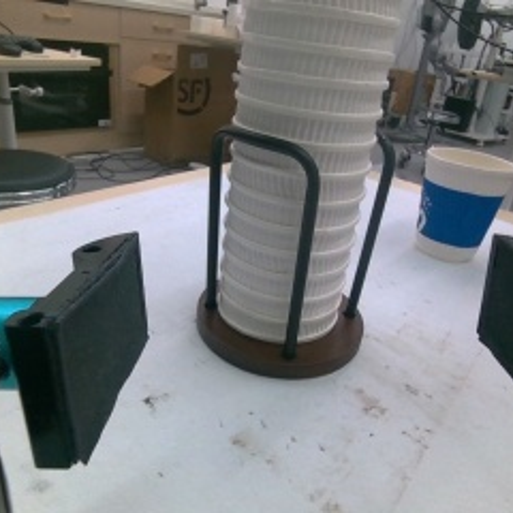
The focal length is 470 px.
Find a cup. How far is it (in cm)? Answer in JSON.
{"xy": [469, 180], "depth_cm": 39.1}
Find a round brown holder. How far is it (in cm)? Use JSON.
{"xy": [289, 360], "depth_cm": 25.9}
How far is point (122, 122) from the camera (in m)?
2.800
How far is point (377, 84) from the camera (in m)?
0.219
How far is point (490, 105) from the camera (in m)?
4.364
